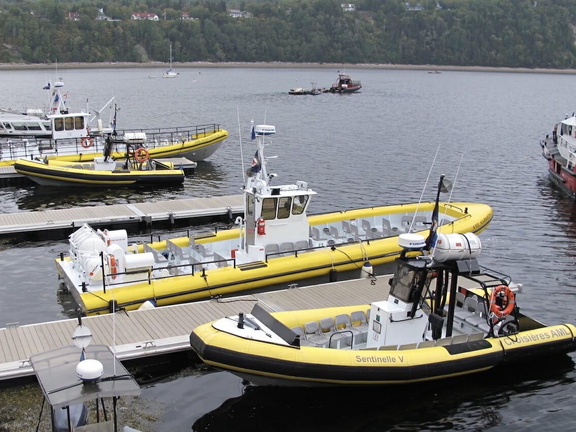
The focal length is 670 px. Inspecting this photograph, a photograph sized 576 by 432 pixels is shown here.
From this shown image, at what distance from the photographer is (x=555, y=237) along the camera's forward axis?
24.8 meters

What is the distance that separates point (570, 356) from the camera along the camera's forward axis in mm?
14825

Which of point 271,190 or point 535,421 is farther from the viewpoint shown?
point 271,190

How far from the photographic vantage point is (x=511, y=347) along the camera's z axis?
13.0m

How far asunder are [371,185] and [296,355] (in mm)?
22203

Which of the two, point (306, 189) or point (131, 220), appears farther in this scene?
point (131, 220)

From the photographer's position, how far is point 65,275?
16.4 m

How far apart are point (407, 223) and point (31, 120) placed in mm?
27249

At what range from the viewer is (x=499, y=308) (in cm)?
1314

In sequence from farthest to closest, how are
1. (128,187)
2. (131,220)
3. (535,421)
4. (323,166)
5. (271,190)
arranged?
(323,166) → (128,187) → (131,220) → (271,190) → (535,421)

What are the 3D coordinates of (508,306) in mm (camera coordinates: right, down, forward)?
(4289, 1761, 13081)

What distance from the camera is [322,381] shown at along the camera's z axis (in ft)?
38.6

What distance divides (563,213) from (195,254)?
57.7ft

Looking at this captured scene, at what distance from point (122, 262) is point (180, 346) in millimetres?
3459

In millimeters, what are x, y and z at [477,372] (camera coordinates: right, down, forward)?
(3615, 2990, 12831)

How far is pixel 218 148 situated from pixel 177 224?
16871mm

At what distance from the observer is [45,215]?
2357 centimetres

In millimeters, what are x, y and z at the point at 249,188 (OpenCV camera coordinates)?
(-985, -704, 17234)

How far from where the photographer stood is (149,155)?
34307 millimetres

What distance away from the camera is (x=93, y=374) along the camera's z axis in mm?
7858

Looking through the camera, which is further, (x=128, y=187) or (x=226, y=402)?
(x=128, y=187)

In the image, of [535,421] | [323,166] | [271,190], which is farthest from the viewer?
[323,166]

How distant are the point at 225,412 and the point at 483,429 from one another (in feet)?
15.2
